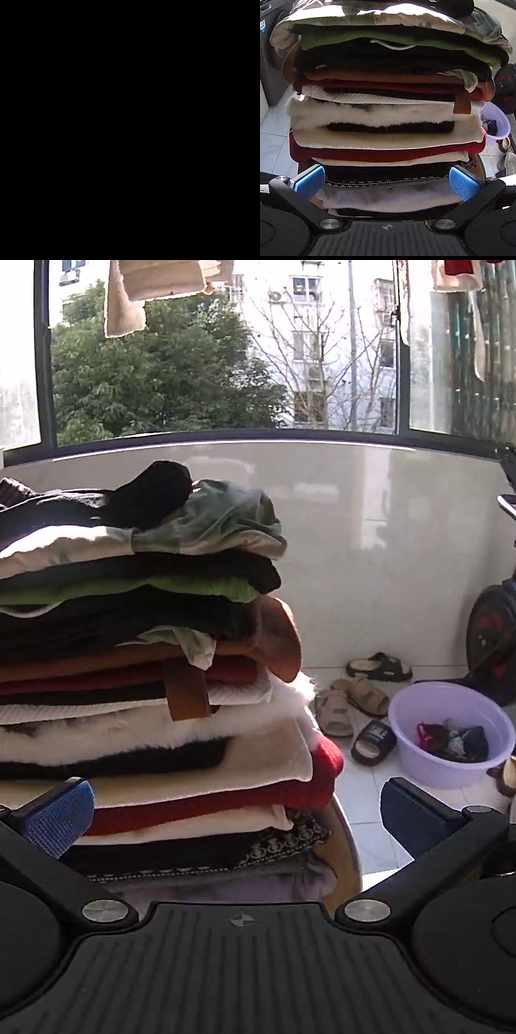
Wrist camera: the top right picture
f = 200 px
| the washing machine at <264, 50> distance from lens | 100.2 centimeters |
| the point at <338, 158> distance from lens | 41.7 centimeters |
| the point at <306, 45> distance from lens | 28.1 centimeters |
